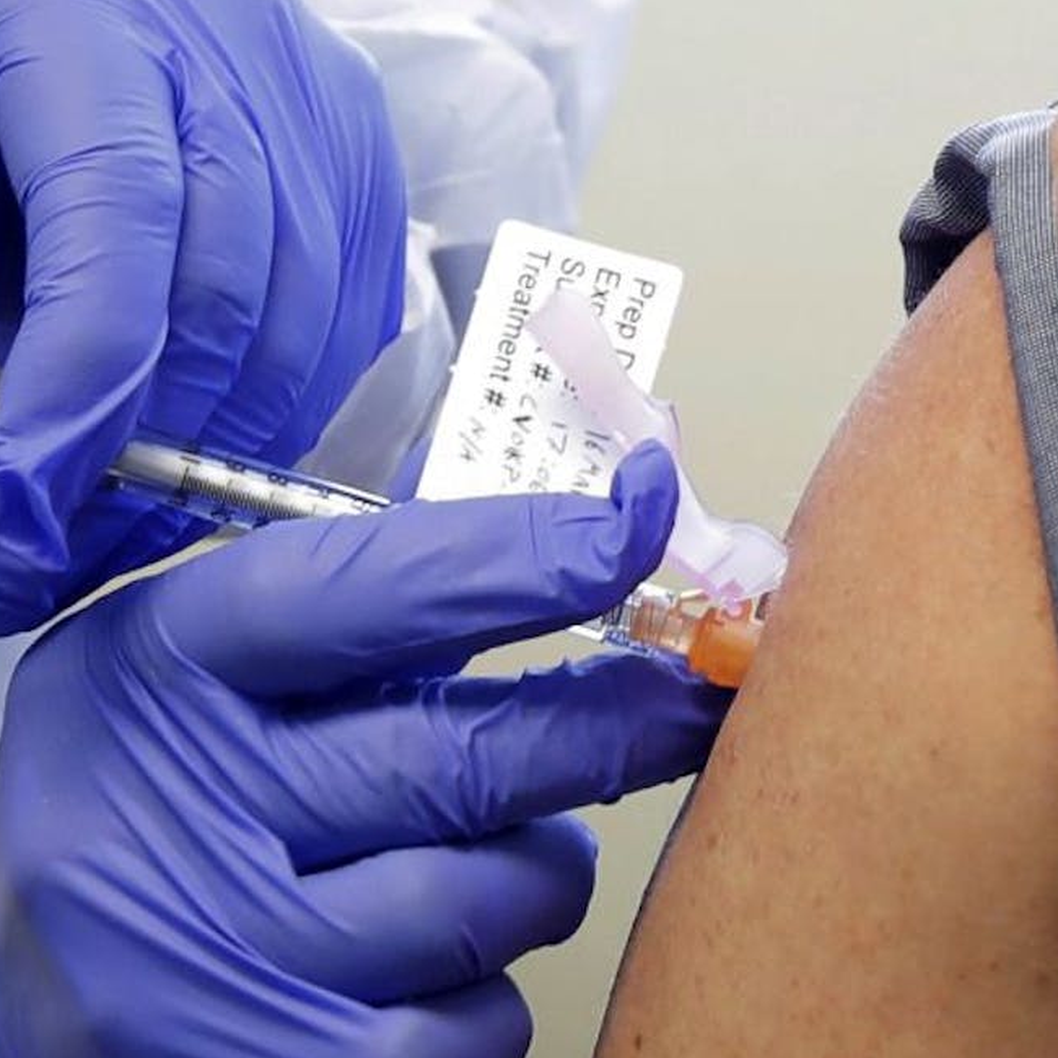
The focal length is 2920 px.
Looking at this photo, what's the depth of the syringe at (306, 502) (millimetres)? 450
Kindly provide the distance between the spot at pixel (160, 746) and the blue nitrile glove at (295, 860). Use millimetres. 27
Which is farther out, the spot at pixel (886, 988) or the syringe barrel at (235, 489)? syringe barrel at (235, 489)
